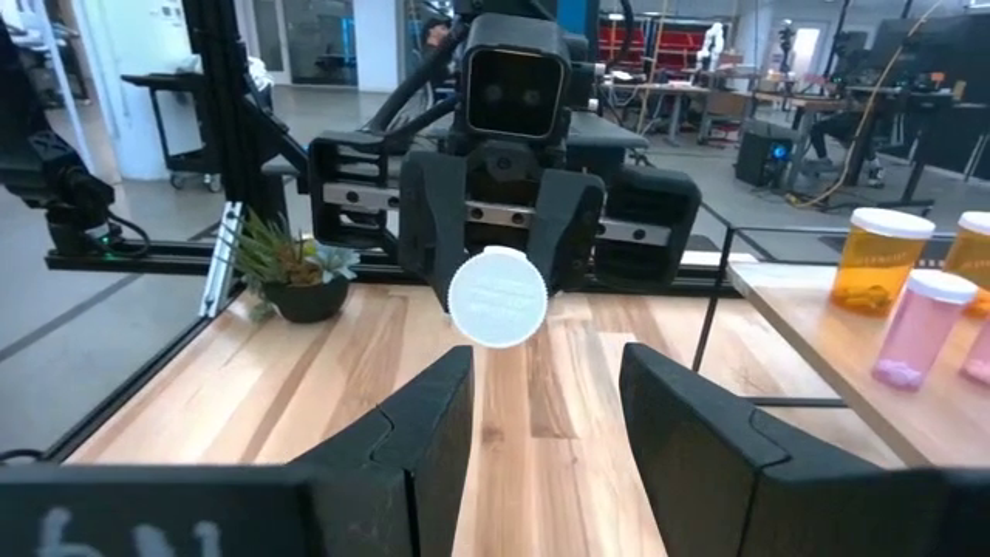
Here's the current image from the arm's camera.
- Which way do you tap the white cap located at (497, 293), left or right in this view, to open the gap between it and the white-capped pink bottle located at (939, 293)?
- left
- If the column index for the white-capped pink bottle located at (939, 293) were accidentally copied from the white cap located at (497, 293), would it be too large or too small, with columns numbered left to right?
- too small
